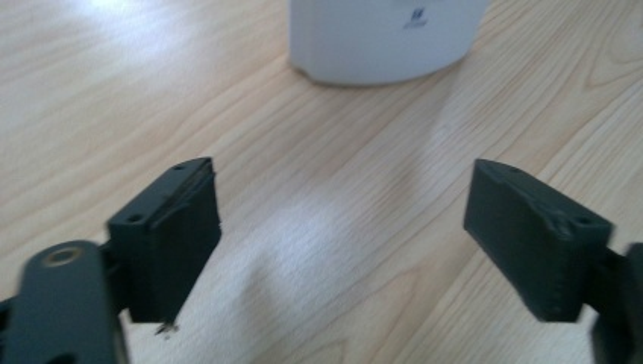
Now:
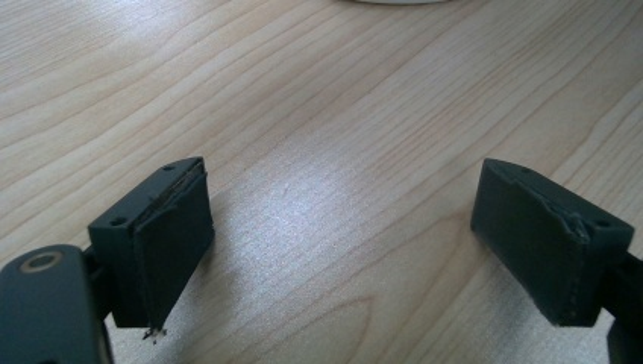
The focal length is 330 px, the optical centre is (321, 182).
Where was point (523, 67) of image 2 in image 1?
[470, 137]
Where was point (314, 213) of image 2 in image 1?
[299, 271]
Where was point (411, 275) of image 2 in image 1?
[376, 320]
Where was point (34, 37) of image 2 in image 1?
[71, 129]
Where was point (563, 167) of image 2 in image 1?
hidden
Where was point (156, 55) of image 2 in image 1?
[169, 140]
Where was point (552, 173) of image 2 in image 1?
hidden
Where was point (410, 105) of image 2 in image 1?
[376, 175]
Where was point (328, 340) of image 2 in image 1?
out of view
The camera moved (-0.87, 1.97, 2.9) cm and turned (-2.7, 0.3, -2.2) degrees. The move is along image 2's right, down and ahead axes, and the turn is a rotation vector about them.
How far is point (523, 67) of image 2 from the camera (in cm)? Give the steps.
In image 1: (470, 137)
Lens distortion: small
Without the rotation = (470, 137) rotated by (2.7, -0.3, 2.2) degrees = (471, 127)
Parallax in y = 127 - 67 = 60 px
Pixels from centre = 127 - 182 = -55 px
Depth = (focal length * move down - pixels from centre * move ahead) / parallax = (330 * 1.97 - (-55) * 2.9) / 60 = (650.1 - (-159.5)) / 60 = 809.6 / 60 = 13.5 cm
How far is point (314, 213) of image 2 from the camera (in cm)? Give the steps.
In image 1: (299, 271)
Lens distortion: small
Without the rotation = (299, 271) rotated by (2.7, -0.3, 2.2) degrees = (294, 254)
Parallax in y = 254 - 213 = 41 px
Pixels from centre = 254 - 182 = 72 px
Depth = (focal length * move down - pixels from centre * move ahead) / parallax = (330 * 1.97 - 72 * 2.9) / 41 = (650.1 - 208.8) / 41 = 441.3 / 41 = 10.8 cm
